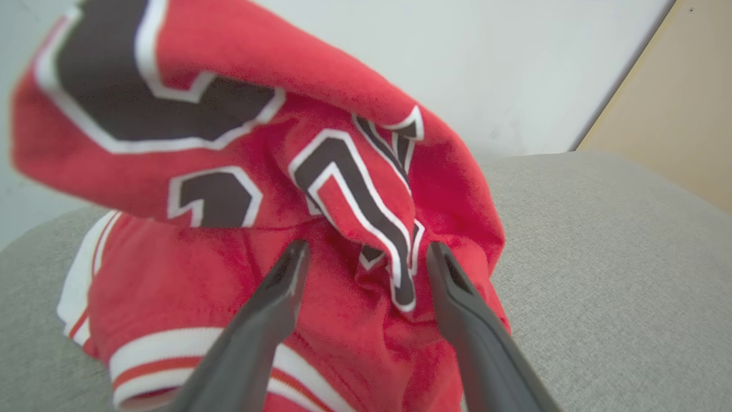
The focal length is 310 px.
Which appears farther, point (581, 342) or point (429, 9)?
point (429, 9)

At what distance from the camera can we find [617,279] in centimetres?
22.4

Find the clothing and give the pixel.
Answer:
[179, 261]

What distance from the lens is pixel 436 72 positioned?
0.570m

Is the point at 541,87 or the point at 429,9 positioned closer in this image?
the point at 429,9

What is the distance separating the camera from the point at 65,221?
0.692 ft

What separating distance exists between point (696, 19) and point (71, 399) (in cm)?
114.3

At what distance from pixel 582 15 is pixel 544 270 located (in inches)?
27.37

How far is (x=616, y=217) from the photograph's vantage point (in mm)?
304

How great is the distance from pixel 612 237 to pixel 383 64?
15.88 inches

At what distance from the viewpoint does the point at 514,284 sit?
20.3 centimetres

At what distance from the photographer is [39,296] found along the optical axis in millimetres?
158

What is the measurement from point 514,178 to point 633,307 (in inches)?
6.93

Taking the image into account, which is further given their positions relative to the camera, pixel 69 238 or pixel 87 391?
pixel 69 238

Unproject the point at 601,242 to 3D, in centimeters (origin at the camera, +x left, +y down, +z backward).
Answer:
(-20.8, 3.2, -26.1)

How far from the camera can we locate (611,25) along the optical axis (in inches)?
25.67

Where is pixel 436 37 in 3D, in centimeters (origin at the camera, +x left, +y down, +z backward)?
(-11.6, -28.1, -52.6)

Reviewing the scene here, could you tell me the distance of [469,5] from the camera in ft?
1.700
